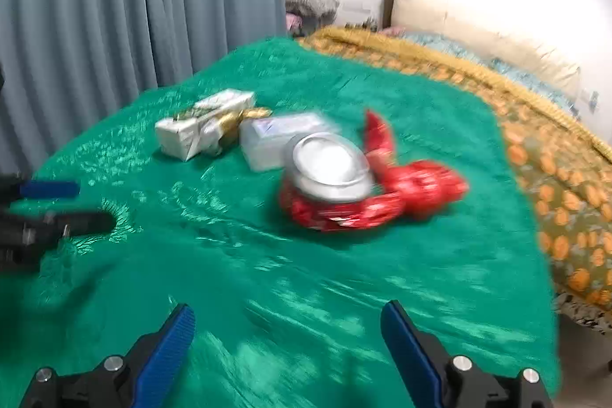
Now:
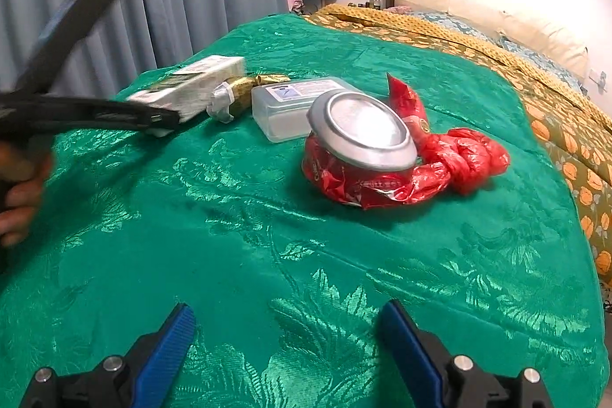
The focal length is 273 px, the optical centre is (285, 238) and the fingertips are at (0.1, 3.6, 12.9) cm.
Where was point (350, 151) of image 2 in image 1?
[310, 186]
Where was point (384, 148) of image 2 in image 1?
[338, 184]
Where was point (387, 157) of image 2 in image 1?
[342, 191]
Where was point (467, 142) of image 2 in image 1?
[426, 173]
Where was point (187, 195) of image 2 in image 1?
[182, 216]
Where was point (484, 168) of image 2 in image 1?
[438, 196]
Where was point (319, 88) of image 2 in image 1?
[299, 123]
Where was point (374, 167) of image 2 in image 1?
[329, 200]
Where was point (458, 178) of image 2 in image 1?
[411, 206]
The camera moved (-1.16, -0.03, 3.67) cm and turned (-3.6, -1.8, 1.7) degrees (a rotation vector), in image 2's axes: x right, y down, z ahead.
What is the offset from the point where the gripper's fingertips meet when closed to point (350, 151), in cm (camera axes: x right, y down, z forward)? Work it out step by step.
Match in image 1: (310, 186)
Lens distortion: too large to triangulate
Depth by eye ≈ 12.7 cm
Right of the camera ≈ 3.2 cm
Down from the camera ≈ -4.3 cm
Offset = (right, down, depth) - fingertips = (3.2, -4.3, 12.7) - (0.1, 3.6, 12.9) = (3.1, -7.9, -0.2) cm
Would the fingertips close on that exact spot? no
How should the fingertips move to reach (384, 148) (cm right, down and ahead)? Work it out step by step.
Match in image 1: (338, 184)
Lens distortion: too large to triangulate
Depth by eye ≈ 12.6 cm
Right of the camera ≈ 5.0 cm
Down from the camera ≈ -4.5 cm
Offset = (right, down, depth) - fingertips = (5.0, -4.5, 12.6) - (0.1, 3.6, 12.9) = (4.9, -8.1, -0.3) cm
Would the fingertips close on that exact spot? no
